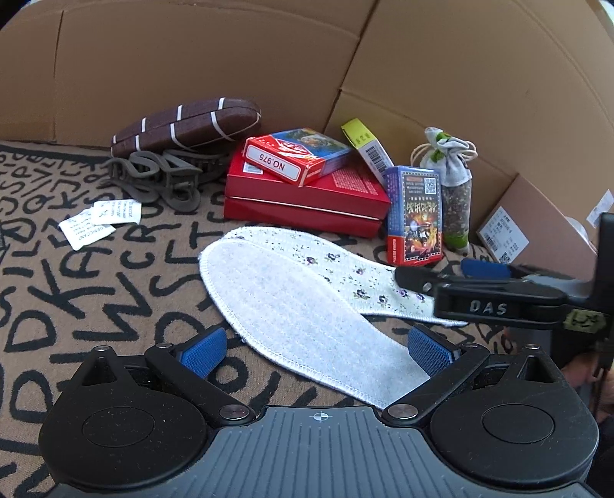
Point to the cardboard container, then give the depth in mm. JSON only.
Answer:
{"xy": [537, 226], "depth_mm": 286}

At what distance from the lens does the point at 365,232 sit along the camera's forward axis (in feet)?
0.85

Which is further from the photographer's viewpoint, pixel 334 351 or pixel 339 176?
pixel 339 176

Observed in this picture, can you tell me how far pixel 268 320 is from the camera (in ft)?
0.54

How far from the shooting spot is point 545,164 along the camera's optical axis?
31.4 centimetres

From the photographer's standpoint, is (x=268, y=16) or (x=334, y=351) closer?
(x=334, y=351)

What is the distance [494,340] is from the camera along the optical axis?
230mm

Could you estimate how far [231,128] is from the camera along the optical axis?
215 mm

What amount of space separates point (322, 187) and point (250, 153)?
0.07m

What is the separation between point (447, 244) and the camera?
12.41 inches

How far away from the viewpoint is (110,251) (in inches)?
6.39

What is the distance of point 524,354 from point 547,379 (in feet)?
0.05

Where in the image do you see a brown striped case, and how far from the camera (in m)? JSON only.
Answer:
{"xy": [188, 123], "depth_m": 0.202}

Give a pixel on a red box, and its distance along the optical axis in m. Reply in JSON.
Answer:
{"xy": [307, 199], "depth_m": 0.226}

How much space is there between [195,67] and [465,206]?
31.3cm

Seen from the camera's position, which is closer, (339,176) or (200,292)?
(200,292)

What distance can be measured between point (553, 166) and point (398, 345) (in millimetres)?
397

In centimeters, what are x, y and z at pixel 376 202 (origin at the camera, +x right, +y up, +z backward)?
(4.9, 4.9, -23.7)

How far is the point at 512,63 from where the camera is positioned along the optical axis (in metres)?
0.22

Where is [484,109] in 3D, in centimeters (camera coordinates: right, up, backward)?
(19.8, 18.0, -26.6)

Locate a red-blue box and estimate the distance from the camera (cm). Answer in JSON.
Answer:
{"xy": [296, 153], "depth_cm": 21.4}
